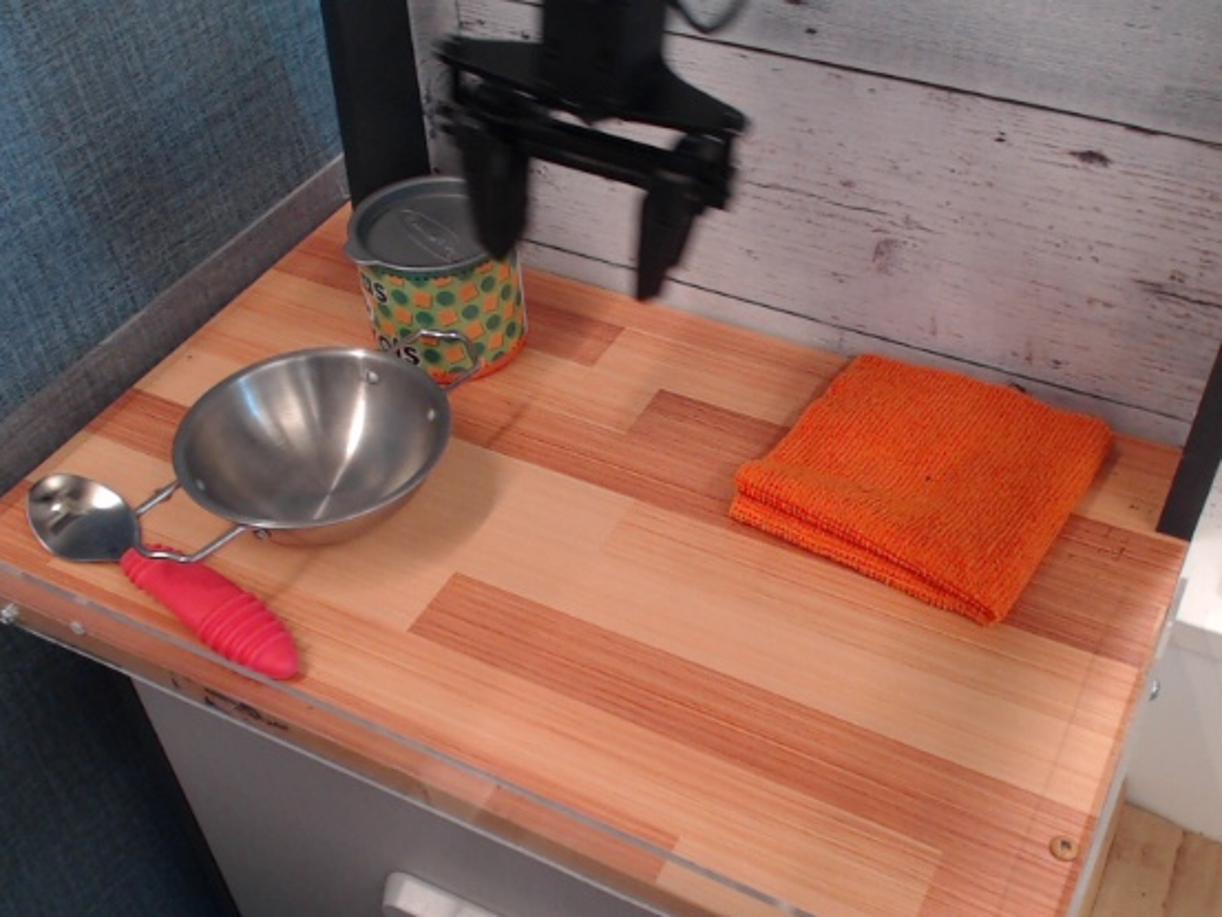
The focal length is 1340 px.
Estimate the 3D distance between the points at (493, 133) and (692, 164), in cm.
6.6
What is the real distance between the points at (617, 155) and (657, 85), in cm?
2.5
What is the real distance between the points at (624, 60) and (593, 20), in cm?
1.5
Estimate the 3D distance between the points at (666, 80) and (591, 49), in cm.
3.5
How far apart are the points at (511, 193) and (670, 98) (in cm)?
7.0
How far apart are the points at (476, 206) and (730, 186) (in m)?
0.088
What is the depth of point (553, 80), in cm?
41.5
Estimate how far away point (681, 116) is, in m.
0.416
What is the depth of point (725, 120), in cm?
41.6
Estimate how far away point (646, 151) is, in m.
0.434
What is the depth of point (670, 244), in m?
0.438
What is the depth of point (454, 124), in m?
0.447
